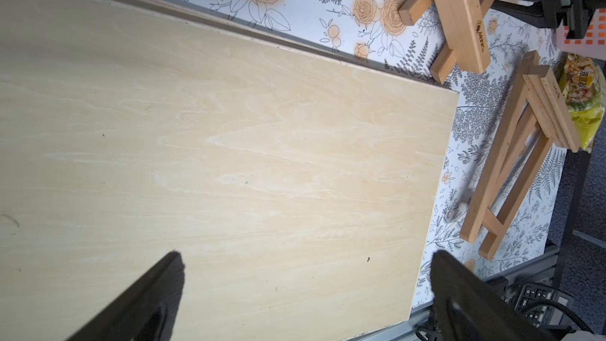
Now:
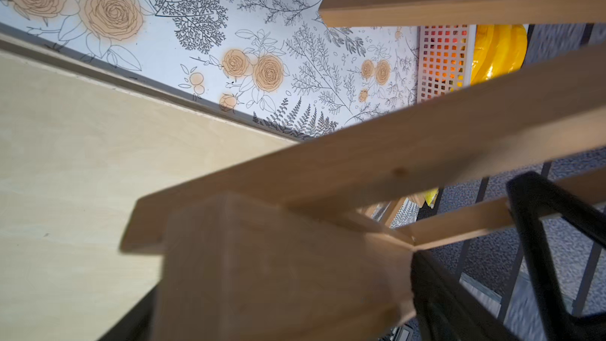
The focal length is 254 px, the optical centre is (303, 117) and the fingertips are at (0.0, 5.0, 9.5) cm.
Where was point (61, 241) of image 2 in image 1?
[256, 188]
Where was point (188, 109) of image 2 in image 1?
[334, 60]
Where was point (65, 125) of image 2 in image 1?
[248, 85]
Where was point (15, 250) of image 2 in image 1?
[229, 195]
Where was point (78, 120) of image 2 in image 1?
[256, 79]
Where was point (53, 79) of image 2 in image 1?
[237, 44]
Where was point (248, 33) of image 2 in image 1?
out of view
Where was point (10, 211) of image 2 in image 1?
[221, 161]
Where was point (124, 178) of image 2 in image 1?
[293, 130]
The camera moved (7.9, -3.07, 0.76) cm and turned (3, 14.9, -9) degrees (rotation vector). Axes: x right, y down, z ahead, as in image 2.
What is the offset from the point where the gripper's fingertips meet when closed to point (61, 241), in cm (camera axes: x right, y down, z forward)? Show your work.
Same point in image 1: (256, 188)
Lens distortion: small
With the camera's turn undone = (256, 188) rotated by (-3, -14.9, 9) degrees = (168, 195)
Parallax in x = 168 - 61 = 107 px
Pixels from centre = 168 - 303 = -135 px
Depth = (focal length · move right - pixels from centre · move ahead) / parallax = (254 · 7.9 - (-135) · 0.76) / 107 = (2006.6 - (-102.6)) / 107 = 2109.2 / 107 = 19.7 cm
Right of the camera ≈ -18.9 cm
Down from the camera ≈ 9.0 cm
From the fingertips = (right, down, depth) - fingertips = (-18.9, 9.0, 19.7) - (0.0, 5.0, 9.5) = (-18.9, 4.0, 10.2) cm
Is that point where the fingertips would close? no
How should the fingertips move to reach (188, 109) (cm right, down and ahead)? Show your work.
Same point in image 1: (334, 60)
Lens distortion: small
With the camera's turn undone = (334, 60) rotated by (-3, -14.9, 9) degrees = (275, 74)
Parallax in x = 275 - 188 = 87 px
Pixels from centre = 275 - 303 = -28 px
Depth = (focal length · move right - pixels from centre · move ahead) / parallax = (254 · 7.9 - (-28) · 0.76) / 87 = (2006.6 - (-21.28)) / 87 = 2027.88 / 87 = 23.3 cm
Right of the camera = (x - centre x) · depth / focal length = (188 - 303) · 23.3 / 254 = -10.5 cm
Down from the camera = (y - centre y) · depth / focal length = (109 - 117) · 23.3 / 254 = -0.7 cm
From the fingertips = (right, down, depth) - fingertips = (-10.5, -0.7, 23.3) - (0.0, 5.0, 9.5) = (-10.5, -5.7, 13.8) cm
Is that point where the fingertips would close? no
